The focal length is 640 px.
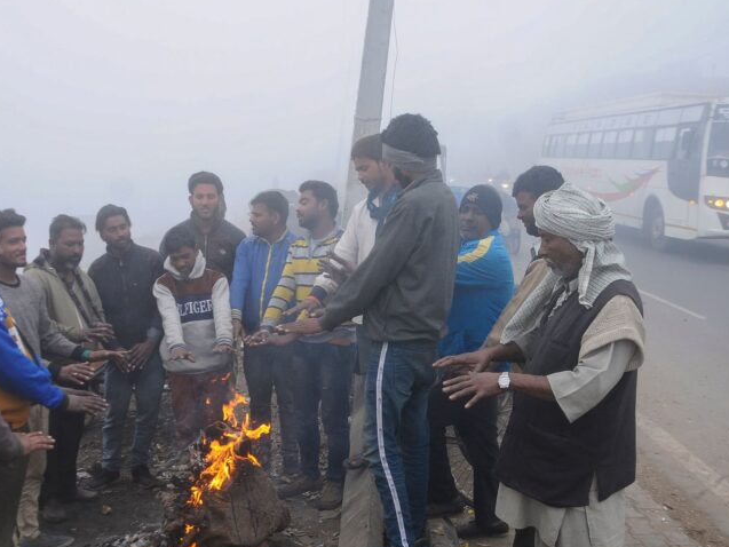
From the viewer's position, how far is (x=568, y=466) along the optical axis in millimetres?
2540

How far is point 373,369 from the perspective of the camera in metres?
3.31

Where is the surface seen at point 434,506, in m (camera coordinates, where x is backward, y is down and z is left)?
(-4.03, 1.47, -0.44)

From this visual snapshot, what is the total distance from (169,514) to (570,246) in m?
2.91

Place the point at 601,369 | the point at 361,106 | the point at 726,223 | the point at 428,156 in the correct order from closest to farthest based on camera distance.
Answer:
the point at 601,369 < the point at 428,156 < the point at 361,106 < the point at 726,223

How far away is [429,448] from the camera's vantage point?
3813 millimetres

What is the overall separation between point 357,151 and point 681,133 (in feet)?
45.5

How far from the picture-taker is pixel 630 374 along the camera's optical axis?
98.9 inches

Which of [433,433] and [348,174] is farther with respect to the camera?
[348,174]

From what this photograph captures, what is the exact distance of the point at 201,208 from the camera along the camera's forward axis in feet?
17.5

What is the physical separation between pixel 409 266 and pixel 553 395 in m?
1.05

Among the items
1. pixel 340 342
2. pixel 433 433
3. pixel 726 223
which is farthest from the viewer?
pixel 726 223

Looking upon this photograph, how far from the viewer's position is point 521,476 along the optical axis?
268 cm

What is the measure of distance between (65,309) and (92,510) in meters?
1.48

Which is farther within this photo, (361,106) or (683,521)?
(361,106)

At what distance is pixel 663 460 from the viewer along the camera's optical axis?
548 cm

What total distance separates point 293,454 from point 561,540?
8.95ft

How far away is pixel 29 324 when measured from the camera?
391cm

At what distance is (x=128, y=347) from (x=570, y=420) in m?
3.59

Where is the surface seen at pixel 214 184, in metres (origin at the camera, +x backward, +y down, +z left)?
(-5.43, -0.76, 1.28)

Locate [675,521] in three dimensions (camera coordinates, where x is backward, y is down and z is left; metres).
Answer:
(-4.44, 1.69, -2.12)

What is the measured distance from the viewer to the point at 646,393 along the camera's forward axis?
23.5 ft

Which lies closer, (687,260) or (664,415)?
(664,415)
